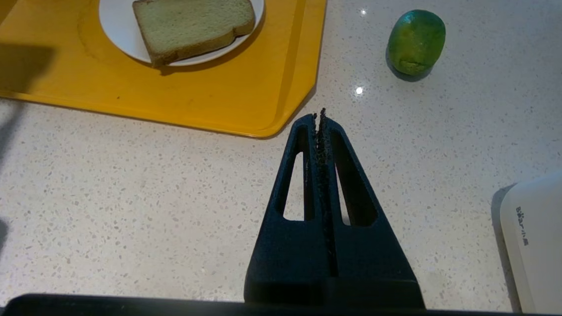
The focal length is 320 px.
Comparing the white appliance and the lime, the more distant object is the lime.
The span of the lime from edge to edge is 5.7 cm.
